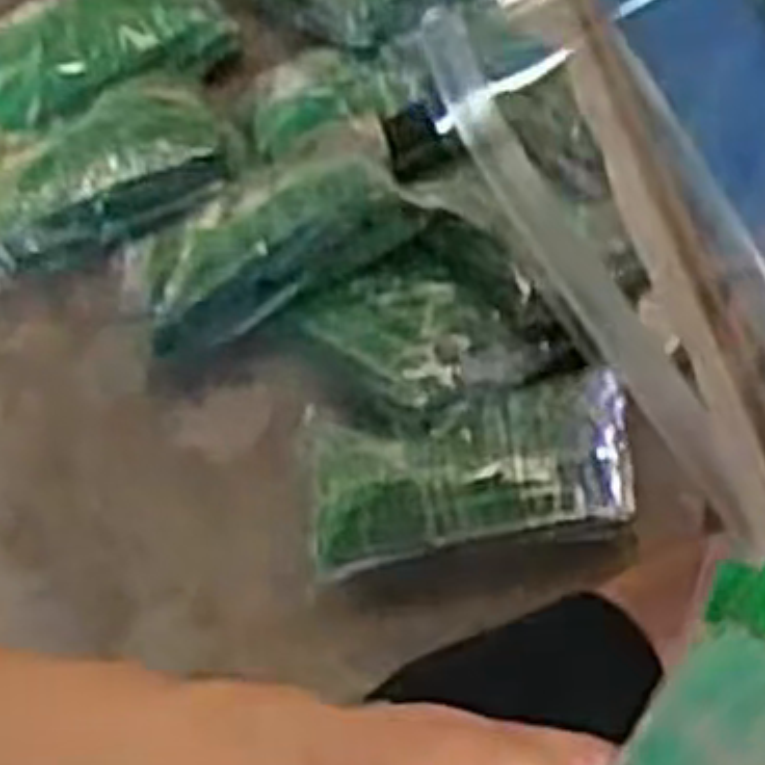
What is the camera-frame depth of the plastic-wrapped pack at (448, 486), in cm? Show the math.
Edges: (308, 495), (632, 449)
Actual size across the line of sight: about 28.0 cm
Size in the image = sqrt((632 - 308)^2 + (495 - 449)^2) = 327 px
Focal length: about 1560 px
Distance from the camera = focal length * actual size / size in the image = 1560 * 28.0 / 327 = 133.6 cm
